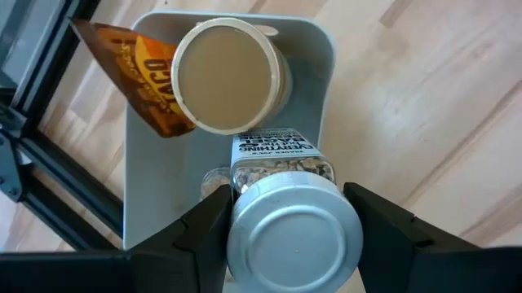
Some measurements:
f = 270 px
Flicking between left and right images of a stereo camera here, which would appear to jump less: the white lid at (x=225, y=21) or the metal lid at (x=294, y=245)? The white lid.
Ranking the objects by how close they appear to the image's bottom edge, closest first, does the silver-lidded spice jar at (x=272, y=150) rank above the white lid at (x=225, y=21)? Yes.
